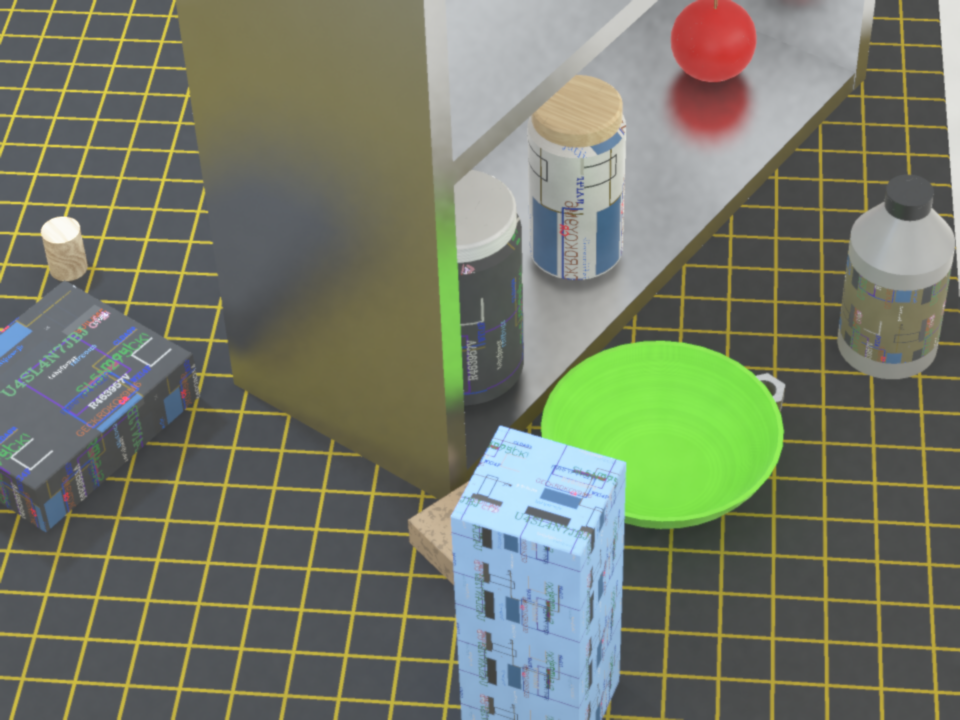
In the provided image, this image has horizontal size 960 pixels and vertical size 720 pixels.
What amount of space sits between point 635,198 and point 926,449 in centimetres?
29.0

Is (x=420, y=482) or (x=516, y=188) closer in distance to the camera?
(x=420, y=482)

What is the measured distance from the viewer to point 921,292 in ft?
4.829

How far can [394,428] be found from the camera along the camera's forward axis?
1.447m

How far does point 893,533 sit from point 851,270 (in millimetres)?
177

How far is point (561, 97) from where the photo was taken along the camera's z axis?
1500mm

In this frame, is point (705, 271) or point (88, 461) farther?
point (705, 271)

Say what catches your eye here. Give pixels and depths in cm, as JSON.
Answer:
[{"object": "cylinder", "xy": [64, 248], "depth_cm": 159.2}, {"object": "box", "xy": [80, 399], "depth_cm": 147.7}]

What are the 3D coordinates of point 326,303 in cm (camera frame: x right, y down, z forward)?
(-9.5, -3.5, 140.6)

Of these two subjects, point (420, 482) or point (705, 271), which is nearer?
point (420, 482)

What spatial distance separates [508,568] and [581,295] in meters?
0.393

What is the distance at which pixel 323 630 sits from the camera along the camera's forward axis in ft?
4.585

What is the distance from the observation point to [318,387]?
147.5 centimetres

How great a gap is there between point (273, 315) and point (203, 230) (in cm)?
21.5

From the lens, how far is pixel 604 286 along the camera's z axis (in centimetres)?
157.2

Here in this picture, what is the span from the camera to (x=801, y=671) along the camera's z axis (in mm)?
1367

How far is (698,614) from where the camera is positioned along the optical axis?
1399 mm

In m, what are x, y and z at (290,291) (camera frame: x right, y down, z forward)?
(-0.118, -0.043, 1.424)
